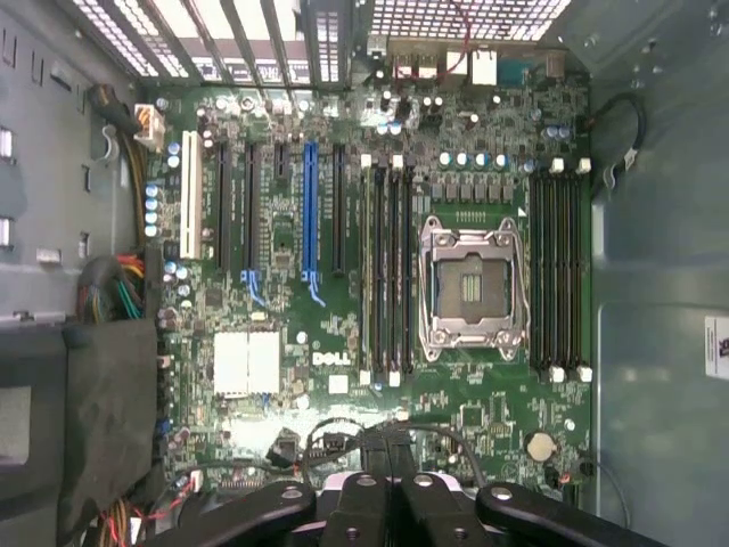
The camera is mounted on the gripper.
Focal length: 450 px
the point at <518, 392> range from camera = 327 millimeters
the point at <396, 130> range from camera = 317 millimeters
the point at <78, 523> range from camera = 211 millimeters
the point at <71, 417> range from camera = 202 millimeters
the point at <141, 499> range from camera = 282 millimeters
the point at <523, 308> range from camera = 325 millimeters
